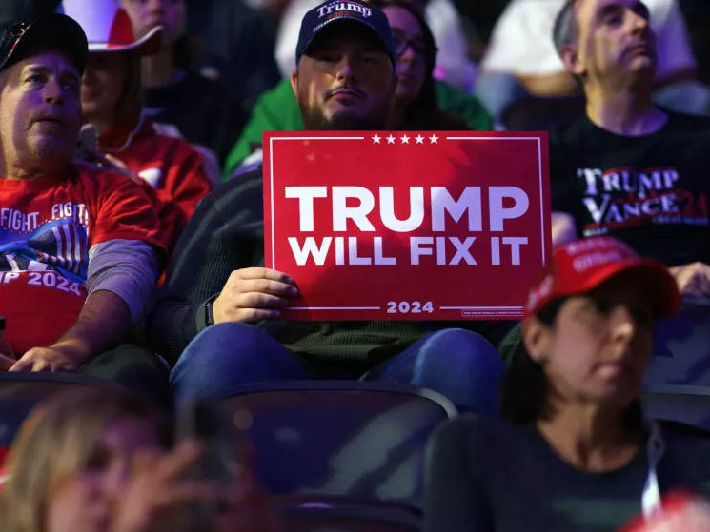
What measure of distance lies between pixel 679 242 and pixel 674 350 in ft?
5.88

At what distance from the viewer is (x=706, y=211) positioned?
8937 millimetres

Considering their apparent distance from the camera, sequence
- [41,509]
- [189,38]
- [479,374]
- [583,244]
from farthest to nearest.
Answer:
[189,38] → [479,374] → [583,244] → [41,509]

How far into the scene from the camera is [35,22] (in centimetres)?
755

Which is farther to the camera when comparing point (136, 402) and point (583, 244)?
point (583, 244)

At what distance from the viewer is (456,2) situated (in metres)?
15.4

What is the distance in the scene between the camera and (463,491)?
4640mm

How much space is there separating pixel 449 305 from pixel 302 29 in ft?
5.06

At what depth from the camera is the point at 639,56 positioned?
382 inches

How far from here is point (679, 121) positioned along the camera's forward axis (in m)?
9.51

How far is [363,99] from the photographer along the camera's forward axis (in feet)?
25.2

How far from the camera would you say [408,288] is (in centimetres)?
673

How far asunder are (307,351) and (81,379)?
4.21ft

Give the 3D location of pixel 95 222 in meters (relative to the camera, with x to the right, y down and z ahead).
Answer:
(-0.70, -0.12, 7.45)

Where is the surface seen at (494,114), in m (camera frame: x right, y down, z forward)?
(0.61, -0.66, 12.03)

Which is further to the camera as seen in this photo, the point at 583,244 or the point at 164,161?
the point at 164,161

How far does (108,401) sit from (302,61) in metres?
4.65

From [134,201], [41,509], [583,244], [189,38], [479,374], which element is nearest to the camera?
[41,509]

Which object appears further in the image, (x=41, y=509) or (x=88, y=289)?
(x=88, y=289)

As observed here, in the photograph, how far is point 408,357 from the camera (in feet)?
21.4

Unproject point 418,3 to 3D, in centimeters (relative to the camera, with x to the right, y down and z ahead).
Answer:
(26, -106, 1107)

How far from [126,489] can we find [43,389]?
8.41 feet

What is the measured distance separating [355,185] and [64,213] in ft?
3.27
